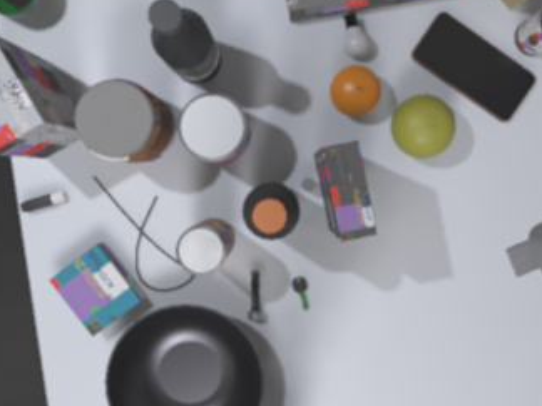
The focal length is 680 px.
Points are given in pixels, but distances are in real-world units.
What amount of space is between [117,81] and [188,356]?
1.143ft

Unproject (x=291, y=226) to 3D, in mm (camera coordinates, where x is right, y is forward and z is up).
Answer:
(22, 694, -24)

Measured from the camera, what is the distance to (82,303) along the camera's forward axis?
2.693 feet

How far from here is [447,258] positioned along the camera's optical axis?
2.760ft

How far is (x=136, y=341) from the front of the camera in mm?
826

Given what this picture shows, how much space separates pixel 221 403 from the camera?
2.770ft

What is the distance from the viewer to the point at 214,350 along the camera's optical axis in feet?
2.77

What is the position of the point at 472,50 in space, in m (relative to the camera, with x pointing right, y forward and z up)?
(0.248, 0.824, 0.187)

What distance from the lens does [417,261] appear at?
2.763 ft

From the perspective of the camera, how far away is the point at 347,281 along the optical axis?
0.84 metres

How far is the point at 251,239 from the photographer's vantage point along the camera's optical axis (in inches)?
33.25

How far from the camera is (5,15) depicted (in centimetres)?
83.0

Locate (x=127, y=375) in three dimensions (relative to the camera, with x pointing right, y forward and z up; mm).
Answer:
(-171, 832, -207)
